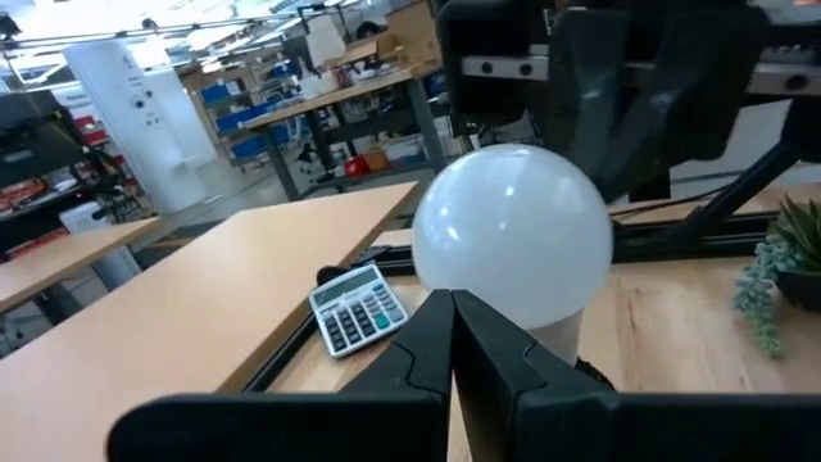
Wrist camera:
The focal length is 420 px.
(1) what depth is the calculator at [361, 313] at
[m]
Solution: About 0.61 m.
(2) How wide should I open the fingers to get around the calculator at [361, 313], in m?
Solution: About 0.12 m.
